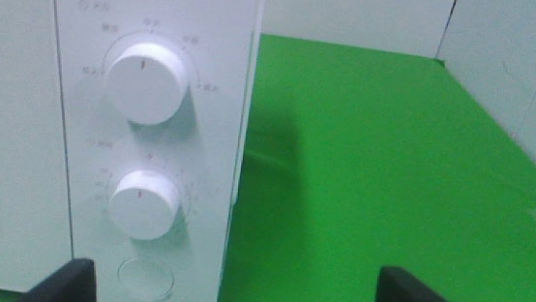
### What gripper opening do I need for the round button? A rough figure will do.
Probably around 35 mm.

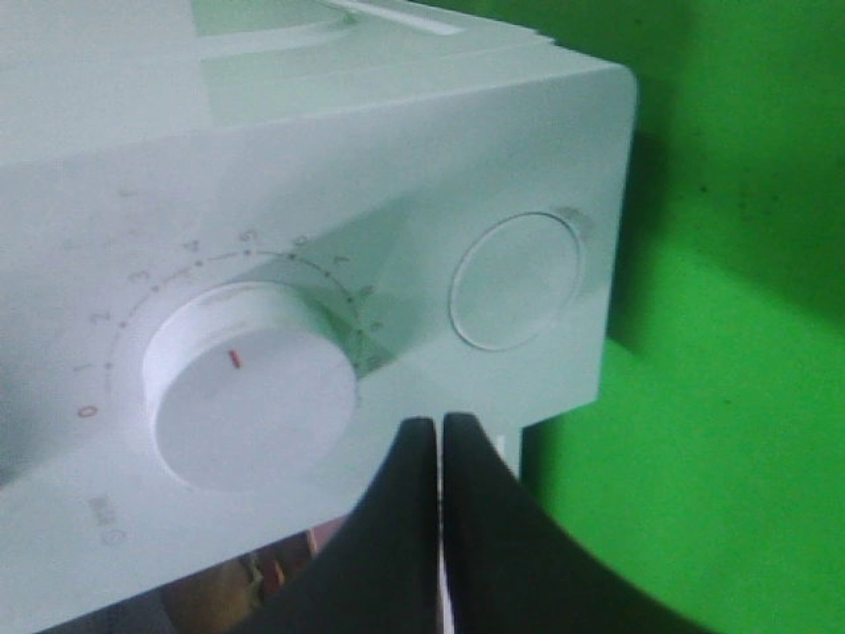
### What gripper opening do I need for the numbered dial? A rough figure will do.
Probably around 33 mm.

